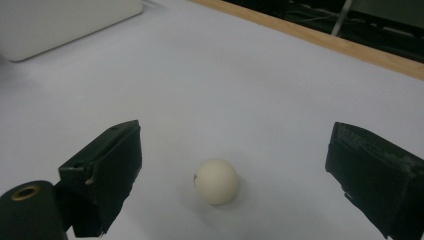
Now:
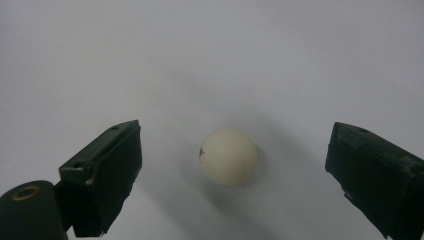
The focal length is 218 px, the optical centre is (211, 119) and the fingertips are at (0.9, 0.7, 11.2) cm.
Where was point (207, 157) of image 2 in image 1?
[200, 179]
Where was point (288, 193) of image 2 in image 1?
[270, 212]
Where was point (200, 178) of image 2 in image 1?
[192, 200]
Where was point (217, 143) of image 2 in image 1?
[209, 168]
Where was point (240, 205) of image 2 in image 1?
[228, 222]
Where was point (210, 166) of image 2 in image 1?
[202, 186]
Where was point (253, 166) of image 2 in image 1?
[238, 189]
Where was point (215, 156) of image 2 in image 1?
[207, 178]
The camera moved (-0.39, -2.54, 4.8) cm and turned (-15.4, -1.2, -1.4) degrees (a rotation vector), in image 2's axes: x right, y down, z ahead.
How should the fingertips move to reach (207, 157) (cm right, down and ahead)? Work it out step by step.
In image 1: (200, 179)
Lens distortion: small
Without the rotation = (200, 179) rotated by (15.4, 1.2, 1.4) degrees = (204, 119)
Disparity in y = 119 − 157 = -38 px
Pixels from centre = 119 − 119 = 0 px
Depth = (focal length × move down − pixels from centre × move ahead) / disparity = (218 × (-2.54) − 0 × 4.8) / (-38) = (-553.72 − 0) / (-38) = -553.72 / (-38) = 14.6 cm
Right of the camera = (x − centre x) × depth / focal length = (207 − 211) × 14.6 / 218 = -0.3 cm
Down from the camera = (y − centre y) × depth / focal length = (157 − 119) × 14.6 / 218 = 2.5 cm
From the fingertips = (right, down, depth) − fingertips = (-0.3, 2.5, 14.6) − (0.9, 0.7, 11.2) = (-1.2, 1.8, 3.4) cm
Between the fingers? no
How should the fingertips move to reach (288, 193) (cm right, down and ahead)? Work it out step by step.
In image 1: (270, 212)
Lens distortion: small
Without the rotation = (270, 212) rotated by (15.4, 1.2, 1.4) degrees = (269, 150)
Disparity in y = 150 − 193 = -43 px
Pixels from centre = 150 − 119 = 31 px
Depth = (focal length × move down − pixels from centre × move ahead) / disparity = (218 × (-2.54) − 31 × 4.8) / (-43) = (-553.72 − 148.8) / (-43) = -702.52 / (-43) = 16.3 cm
Right of the camera = (x − centre x) × depth / focal length = (288 − 211) × 16.3 / 218 = 5.8 cm
Down from the camera = (y − centre y) × depth / focal length = (193 − 119) × 16.3 / 218 = 5.5 cm
From the fingertips = (right, down, depth) − fingertips = (5.8, 5.5, 16.3) − (0.9, 0.7, 11.2) = (4.9, 4.8, 5.1) cm
Between the fingers? no
